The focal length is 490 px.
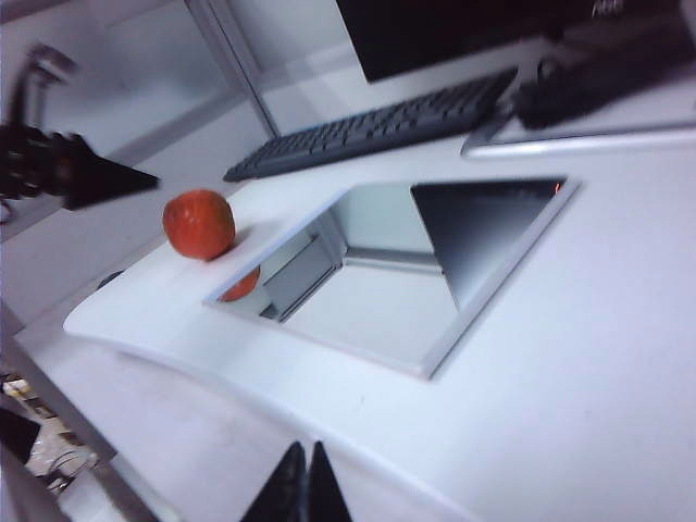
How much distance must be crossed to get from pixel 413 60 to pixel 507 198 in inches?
8.70

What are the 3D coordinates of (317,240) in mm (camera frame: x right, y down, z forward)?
(-34, -17, 453)

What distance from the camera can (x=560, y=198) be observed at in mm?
342

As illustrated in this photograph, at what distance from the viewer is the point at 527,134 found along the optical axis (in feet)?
1.510

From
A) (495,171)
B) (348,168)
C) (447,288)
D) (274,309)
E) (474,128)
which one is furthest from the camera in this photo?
(348,168)

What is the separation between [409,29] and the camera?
19.57 inches

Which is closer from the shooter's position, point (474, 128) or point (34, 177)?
point (34, 177)

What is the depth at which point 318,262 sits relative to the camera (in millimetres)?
417

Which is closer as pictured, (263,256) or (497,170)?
(497,170)

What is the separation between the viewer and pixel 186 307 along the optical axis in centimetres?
45.2

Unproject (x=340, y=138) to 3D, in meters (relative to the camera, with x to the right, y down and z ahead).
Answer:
(-0.017, -0.157, 0.641)

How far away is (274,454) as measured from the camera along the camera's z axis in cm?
29.1

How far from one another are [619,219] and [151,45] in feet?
2.757

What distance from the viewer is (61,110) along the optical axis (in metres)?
0.782

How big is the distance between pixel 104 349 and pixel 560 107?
508 millimetres

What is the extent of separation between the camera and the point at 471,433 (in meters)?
0.215

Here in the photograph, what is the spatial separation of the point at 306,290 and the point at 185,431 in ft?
0.428

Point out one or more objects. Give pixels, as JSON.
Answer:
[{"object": "mirror", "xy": [435, 327]}]
